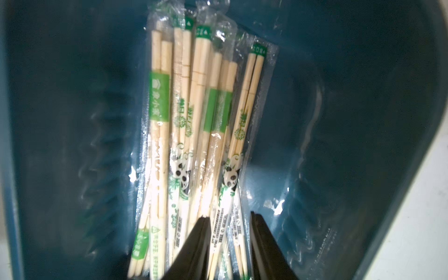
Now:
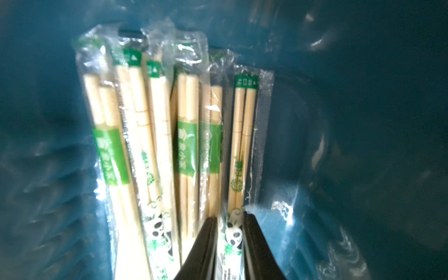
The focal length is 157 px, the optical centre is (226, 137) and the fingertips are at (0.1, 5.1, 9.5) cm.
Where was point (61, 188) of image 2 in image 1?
[106, 128]
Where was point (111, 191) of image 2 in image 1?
[153, 126]
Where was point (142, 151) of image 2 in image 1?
[181, 98]
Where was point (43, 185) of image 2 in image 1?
[95, 121]
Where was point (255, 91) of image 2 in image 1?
[263, 58]
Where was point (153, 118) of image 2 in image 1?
[192, 72]
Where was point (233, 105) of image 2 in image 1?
[245, 67]
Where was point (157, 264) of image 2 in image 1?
[174, 202]
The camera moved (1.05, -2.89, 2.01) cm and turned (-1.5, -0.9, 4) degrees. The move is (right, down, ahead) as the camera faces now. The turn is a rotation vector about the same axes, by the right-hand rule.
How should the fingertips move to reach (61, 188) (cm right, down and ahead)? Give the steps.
Same point in image 1: (106, 128)
Lens distortion: small
Corrected for the turn = (106, 128) rotated by (1.5, 0.9, -4) degrees = (109, 132)
Parallax in y = 132 - 188 = -56 px
Pixels from centre = 132 - 137 = -5 px
Depth = (focal length · move down - pixels from centre · move ahead) / parallax = (157 · (-2.89) - (-5) · 2.01) / (-56) = (-453.73 - (-10.05)) / (-56) = -443.68 / (-56) = 7.9 cm
Right of the camera ≈ -8.4 cm
Down from the camera ≈ 2.4 cm
From the fingertips = (right, down, depth) - fingertips = (-8.4, 2.4, 7.9) - (0.1, 5.1, 9.5) = (-8.5, -2.7, -1.6) cm
Would the fingertips close on that exact spot? no
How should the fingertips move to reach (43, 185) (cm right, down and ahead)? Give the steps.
Same point in image 1: (95, 121)
Lens distortion: small
Corrected for the turn = (95, 121) rotated by (1.5, 0.9, -4) degrees = (98, 126)
Parallax in y = 126 - 185 = -59 px
Pixels from centre = 126 - 137 = -11 px
Depth = (focal length · move down - pixels from centre · move ahead) / parallax = (157 · (-2.89) - (-11) · 2.01) / (-59) = (-453.73 - (-22.11)) / (-59) = -431.62 / (-59) = 7.3 cm
Right of the camera ≈ -8.6 cm
Down from the camera ≈ 2.1 cm
From the fingertips = (right, down, depth) - fingertips = (-8.6, 2.1, 7.3) - (0.1, 5.1, 9.5) = (-8.7, -3.0, -2.2) cm
Would the fingertips close on that exact spot? no
